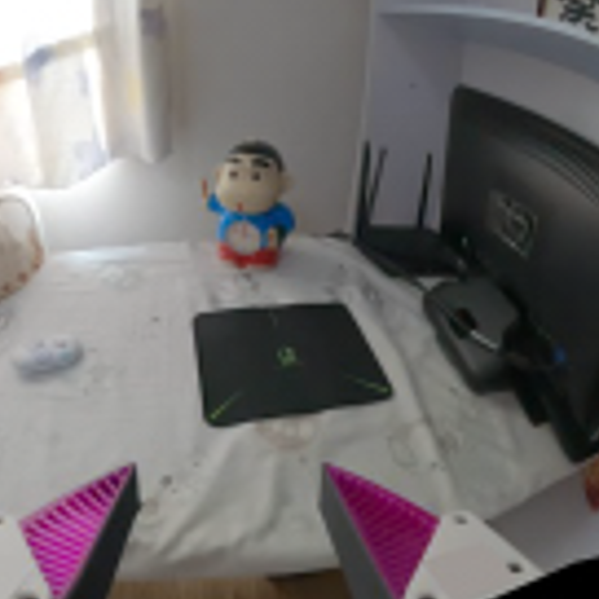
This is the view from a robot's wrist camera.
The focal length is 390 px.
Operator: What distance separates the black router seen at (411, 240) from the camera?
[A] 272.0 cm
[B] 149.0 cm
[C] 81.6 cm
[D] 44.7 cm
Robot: [C]
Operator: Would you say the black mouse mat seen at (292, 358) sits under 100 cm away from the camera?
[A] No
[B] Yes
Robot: [B]
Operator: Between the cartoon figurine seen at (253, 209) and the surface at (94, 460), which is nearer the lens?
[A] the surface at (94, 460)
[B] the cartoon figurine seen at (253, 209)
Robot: [A]
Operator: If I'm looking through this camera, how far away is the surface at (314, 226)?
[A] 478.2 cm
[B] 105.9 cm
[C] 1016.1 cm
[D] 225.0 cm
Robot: [B]
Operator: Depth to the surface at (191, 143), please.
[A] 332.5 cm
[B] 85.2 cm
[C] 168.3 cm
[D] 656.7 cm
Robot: [B]
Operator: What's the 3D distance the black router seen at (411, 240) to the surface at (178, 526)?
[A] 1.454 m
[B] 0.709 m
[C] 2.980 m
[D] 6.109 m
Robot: [B]
